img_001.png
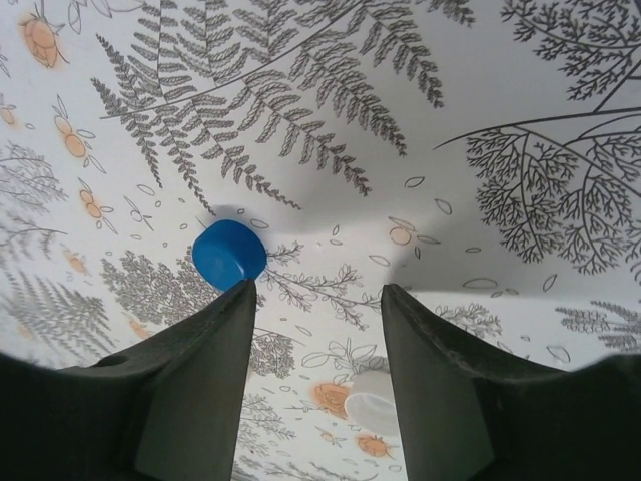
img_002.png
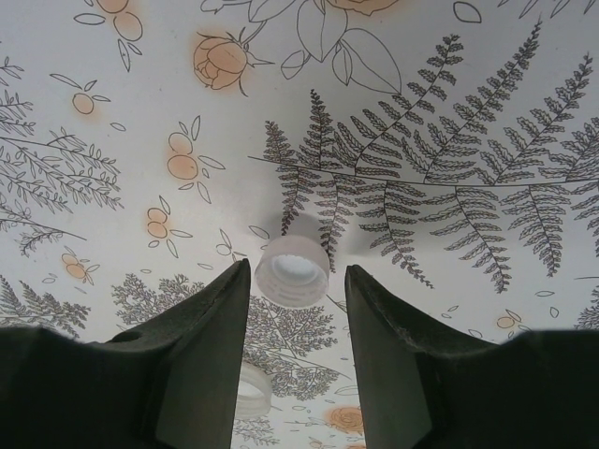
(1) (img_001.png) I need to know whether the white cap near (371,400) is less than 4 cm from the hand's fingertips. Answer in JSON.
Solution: {"estimate": false}
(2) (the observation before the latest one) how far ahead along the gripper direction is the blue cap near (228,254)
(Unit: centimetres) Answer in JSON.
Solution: {"estimate_cm": 1.7}
